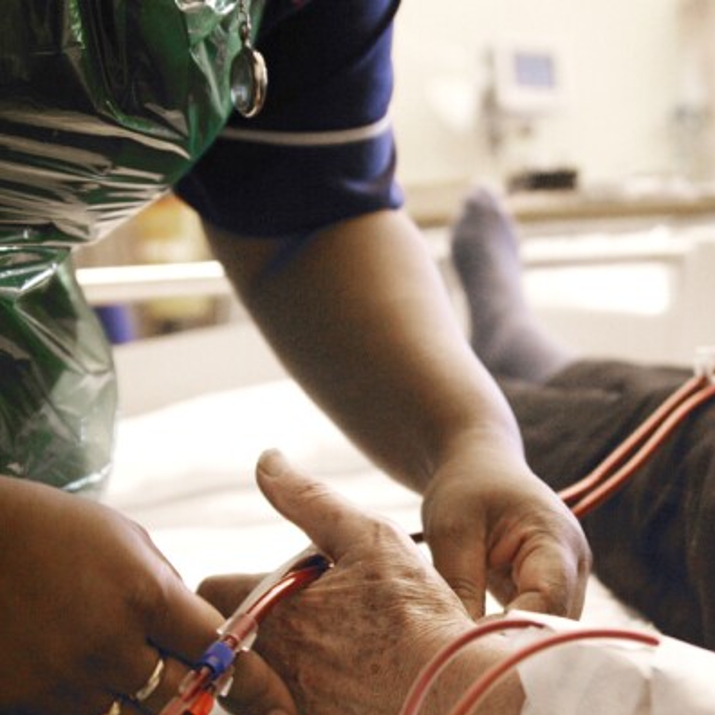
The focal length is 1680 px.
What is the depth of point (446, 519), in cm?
89.3
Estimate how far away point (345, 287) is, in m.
1.016
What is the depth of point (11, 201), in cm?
82.8
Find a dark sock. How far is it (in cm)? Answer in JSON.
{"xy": [499, 293], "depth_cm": 174.5}
